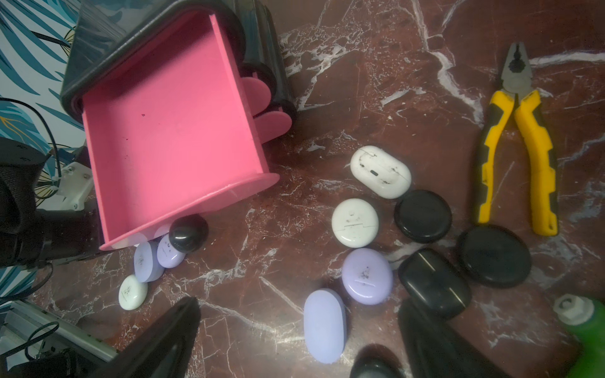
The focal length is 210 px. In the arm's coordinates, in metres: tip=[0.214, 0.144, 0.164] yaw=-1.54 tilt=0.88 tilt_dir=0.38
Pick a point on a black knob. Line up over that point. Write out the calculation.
Black knob: pixel (187, 235)
Where the gripper would land: (349, 286)
Offset right in the image ~ -0.107 m
Offset up in the image ~ 0.037 m
Image right, in the arm's axes = (cos(yaw), sin(yaw)) = (cos(-1.54), sin(-1.54)) = (0.031, -1.000)
Image up, in the arm's axes = (-sin(yaw), cos(yaw)) = (1.000, 0.031)
Move = offset right * image right + offset up * image up = -0.107 * (0.031, -1.000) + 0.037 * (1.000, 0.031) = (0.034, 0.108) m
Target = tip + move = (0.214, 0.144) + (0.034, 0.108) = (0.248, 0.252) m
Distance to move = sqrt(0.034**2 + 0.108**2) = 0.113 m
Lined up before moving (within 0.02 m)? 0.113 >= 0.02, so no
